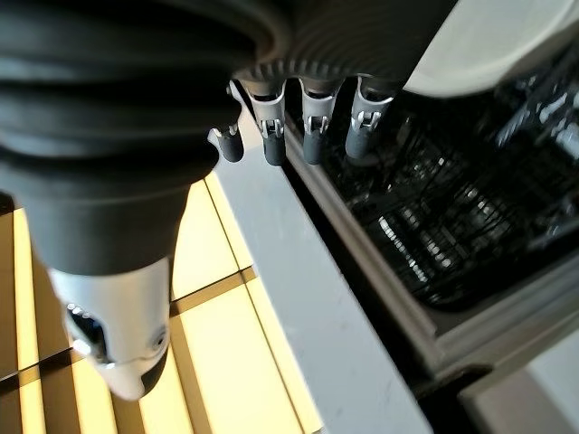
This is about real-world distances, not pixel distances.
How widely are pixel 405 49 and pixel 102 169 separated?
75 mm

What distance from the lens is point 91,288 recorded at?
6.1 centimetres

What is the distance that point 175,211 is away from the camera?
61 millimetres

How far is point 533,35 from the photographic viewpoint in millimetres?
197

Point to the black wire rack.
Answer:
(453,208)

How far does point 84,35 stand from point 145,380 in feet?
0.27

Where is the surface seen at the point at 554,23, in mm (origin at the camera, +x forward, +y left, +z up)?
(187, -188, 140)

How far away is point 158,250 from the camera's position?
0.208ft

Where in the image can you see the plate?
(488, 46)

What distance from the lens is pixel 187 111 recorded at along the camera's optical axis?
0.163ft

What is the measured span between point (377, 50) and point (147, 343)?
0.310 ft

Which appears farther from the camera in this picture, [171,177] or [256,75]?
[256,75]

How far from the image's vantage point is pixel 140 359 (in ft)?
0.25

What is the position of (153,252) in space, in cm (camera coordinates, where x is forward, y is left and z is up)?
(6.3, 2.7, -0.5)

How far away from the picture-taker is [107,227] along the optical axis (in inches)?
2.10

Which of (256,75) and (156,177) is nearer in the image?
(156,177)

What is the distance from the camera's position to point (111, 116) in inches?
1.71

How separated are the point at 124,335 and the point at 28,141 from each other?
0.05 metres
